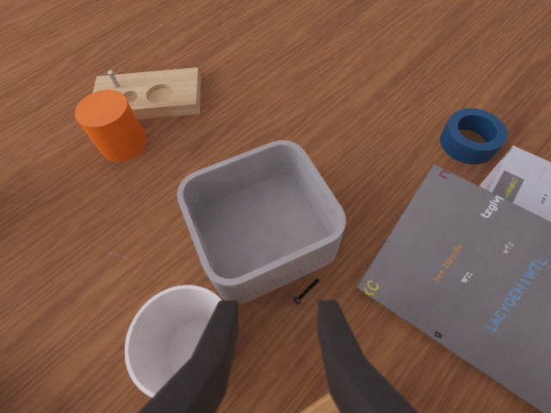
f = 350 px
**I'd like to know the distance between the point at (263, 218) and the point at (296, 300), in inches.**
2.9

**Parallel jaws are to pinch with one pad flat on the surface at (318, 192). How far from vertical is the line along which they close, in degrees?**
89

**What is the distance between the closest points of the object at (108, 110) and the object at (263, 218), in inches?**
3.4

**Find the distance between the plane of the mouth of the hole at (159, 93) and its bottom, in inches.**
0.2

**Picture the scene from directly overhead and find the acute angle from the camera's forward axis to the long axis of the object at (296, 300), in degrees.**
51

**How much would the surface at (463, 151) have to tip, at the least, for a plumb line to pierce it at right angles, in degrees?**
90

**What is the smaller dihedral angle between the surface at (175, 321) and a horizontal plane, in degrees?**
74

